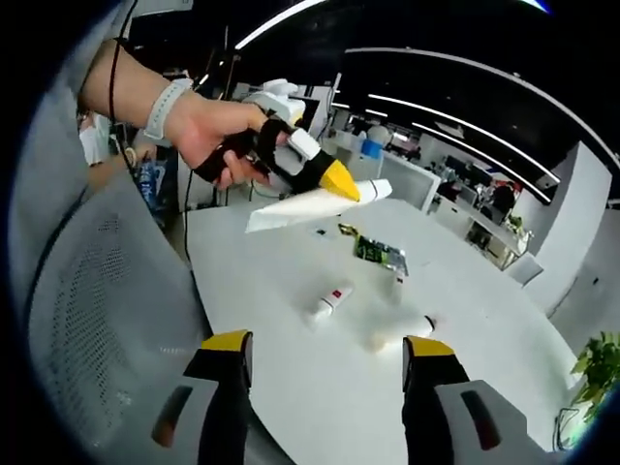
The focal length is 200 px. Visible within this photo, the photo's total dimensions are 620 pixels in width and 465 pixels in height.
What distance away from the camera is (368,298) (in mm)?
393

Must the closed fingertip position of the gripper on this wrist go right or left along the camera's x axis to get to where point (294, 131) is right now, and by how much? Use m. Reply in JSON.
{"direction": "left", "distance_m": 0.039}

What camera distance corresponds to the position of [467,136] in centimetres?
389.0

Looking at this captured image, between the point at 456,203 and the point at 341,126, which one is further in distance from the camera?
the point at 341,126

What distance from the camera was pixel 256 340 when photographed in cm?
25.7

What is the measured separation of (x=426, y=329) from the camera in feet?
1.01

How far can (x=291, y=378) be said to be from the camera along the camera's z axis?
0.736ft

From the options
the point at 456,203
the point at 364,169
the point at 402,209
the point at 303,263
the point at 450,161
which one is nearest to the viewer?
the point at 303,263

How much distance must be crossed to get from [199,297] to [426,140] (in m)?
6.12

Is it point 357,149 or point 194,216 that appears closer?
point 194,216

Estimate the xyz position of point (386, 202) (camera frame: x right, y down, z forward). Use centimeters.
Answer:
(32.1, -20.4, 99.9)

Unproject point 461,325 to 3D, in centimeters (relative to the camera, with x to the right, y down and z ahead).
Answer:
(33.6, 20.2, 38.4)

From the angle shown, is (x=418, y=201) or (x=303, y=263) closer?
(x=303, y=263)

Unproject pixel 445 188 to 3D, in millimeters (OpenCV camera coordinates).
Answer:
(1512, -675, 2155)

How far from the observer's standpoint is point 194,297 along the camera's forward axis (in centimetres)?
29.0

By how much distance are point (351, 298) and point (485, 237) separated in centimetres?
419.2

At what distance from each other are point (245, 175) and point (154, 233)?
0.17 m

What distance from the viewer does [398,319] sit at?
0.37m

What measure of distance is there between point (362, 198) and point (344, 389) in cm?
25.1

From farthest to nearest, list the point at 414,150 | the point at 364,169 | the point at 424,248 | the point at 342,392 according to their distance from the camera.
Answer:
the point at 414,150 > the point at 364,169 > the point at 424,248 > the point at 342,392

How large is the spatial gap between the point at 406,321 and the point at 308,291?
0.19 meters

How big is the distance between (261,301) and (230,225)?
24.4cm

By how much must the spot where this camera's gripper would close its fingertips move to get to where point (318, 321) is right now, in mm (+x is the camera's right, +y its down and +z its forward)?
(-19, 72, 188)

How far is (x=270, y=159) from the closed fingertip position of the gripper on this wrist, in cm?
17.1

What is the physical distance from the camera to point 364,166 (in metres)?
2.89

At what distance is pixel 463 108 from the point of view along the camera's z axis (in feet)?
9.37

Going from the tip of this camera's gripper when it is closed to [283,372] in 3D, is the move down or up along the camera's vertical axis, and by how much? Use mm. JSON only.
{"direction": "down", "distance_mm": 117}
